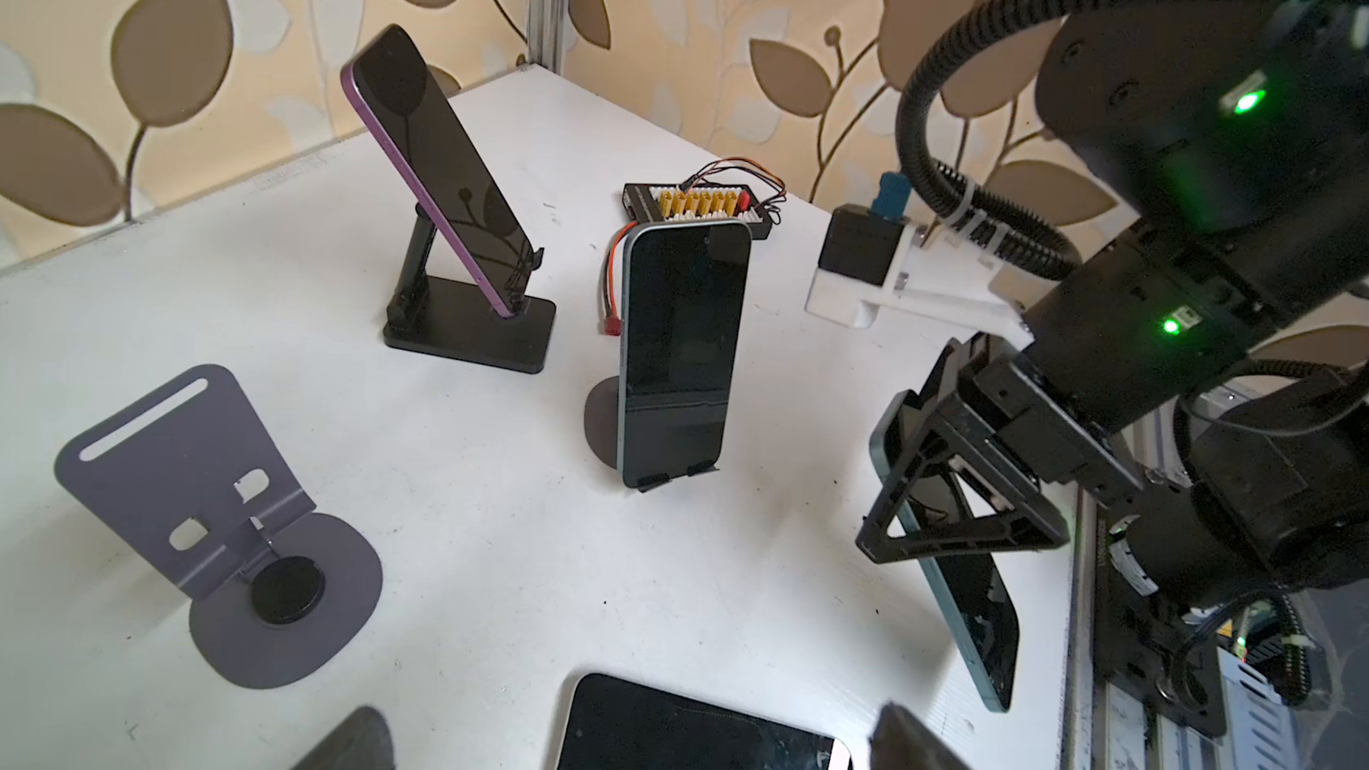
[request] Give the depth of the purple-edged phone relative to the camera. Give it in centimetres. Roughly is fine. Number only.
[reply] 29
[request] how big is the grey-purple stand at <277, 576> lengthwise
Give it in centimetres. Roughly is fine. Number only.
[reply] 14
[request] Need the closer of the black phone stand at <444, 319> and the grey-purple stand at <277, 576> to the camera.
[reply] grey-purple stand
